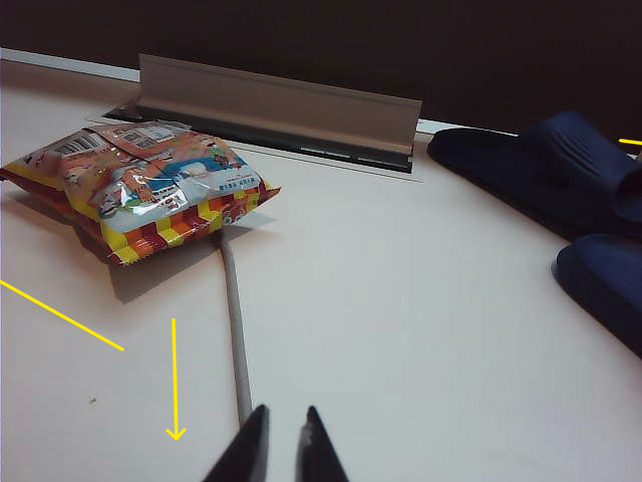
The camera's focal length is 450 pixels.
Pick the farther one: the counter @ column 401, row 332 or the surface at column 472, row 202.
the surface at column 472, row 202
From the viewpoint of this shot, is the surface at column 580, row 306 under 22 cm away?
no
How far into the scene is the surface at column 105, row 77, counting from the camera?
about 67.0 cm
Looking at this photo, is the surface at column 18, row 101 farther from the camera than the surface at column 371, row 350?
yes
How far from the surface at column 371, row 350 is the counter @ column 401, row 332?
about 2.8 cm
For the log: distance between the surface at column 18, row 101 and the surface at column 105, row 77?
about 14.2 cm
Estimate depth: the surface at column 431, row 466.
about 23.1 cm
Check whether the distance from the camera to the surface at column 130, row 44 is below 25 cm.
no
